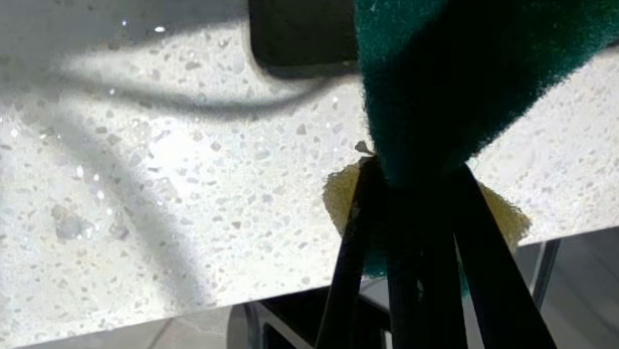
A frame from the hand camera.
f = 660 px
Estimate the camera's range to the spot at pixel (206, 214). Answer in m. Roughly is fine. The depth is 0.25 m.
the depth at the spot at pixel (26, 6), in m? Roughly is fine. Close to 0.20 m.
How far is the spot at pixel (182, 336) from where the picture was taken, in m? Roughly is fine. The camera is 1.44 m from the spot at pixel (182, 336).
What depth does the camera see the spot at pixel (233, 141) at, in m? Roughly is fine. It's 0.24 m away.
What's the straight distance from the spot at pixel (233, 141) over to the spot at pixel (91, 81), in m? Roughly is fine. Around 0.05 m, point to point.
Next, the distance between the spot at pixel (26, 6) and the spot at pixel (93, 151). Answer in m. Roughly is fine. My estimate is 0.05 m.
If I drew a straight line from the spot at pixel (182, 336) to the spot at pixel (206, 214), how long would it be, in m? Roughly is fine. Around 1.25 m, point to point.
